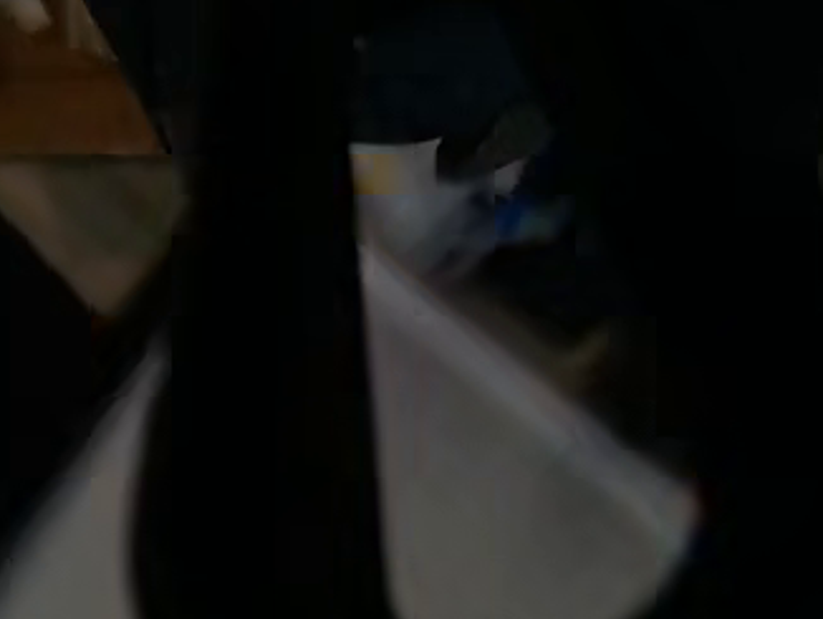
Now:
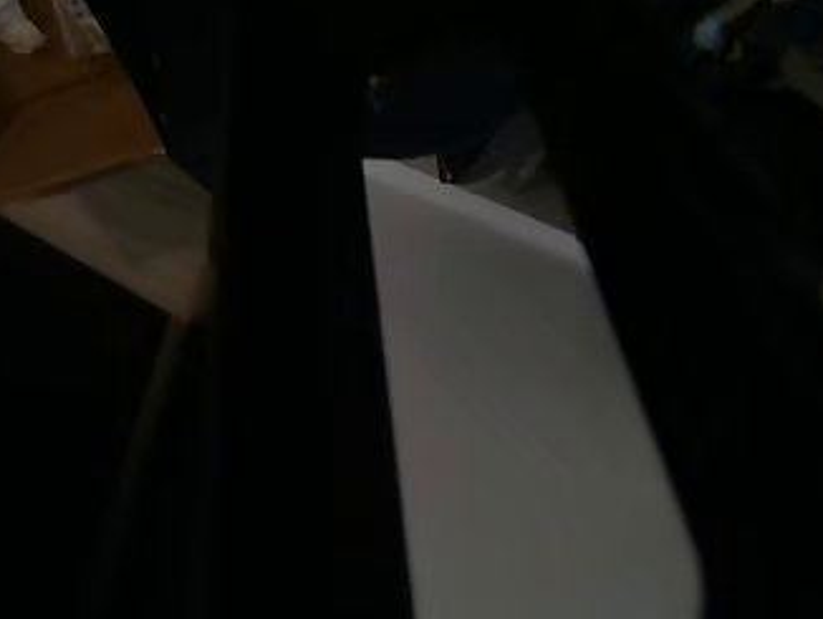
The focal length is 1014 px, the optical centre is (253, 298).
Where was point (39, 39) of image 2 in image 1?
[44, 21]
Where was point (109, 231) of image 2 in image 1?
[61, 219]
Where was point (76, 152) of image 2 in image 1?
[44, 130]
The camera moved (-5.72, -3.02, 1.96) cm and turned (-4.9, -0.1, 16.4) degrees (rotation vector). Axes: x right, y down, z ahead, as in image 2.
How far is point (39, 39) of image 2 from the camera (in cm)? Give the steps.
In image 1: (44, 21)
Lens distortion: small
Corrected for the turn = (44, 21) rotated by (4.9, 0.1, -16.4) degrees = (-43, -1)
Parallax in x = -43 - 39 = -82 px
Pixels from centre = -43 - 253 = -296 px
Depth = (focal length · move right - pixels from centre · move ahead) / parallax = (1014 · (-5.72) - (-296) · 1.96) / (-82) = (-5800.08 - (-580.16)) / (-82) = -5219.92 / (-82) = 63.7 cm
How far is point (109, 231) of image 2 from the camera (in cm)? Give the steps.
In image 1: (61, 219)
Lens distortion: small
Corrected for the turn = (61, 219) rotated by (4.9, 0.1, -16.4) degrees = (34, 190)
Parallax in x = 34 - 109 = -75 px
Pixels from centre = 34 - 253 = -219 px
Depth = (focal length · move right - pixels from centre · move ahead) / parallax = (1014 · (-5.72) - (-219) · 1.96) / (-75) = (-5800.08 - (-429.24)) / (-75) = -5370.84 / (-75) = 71.6 cm
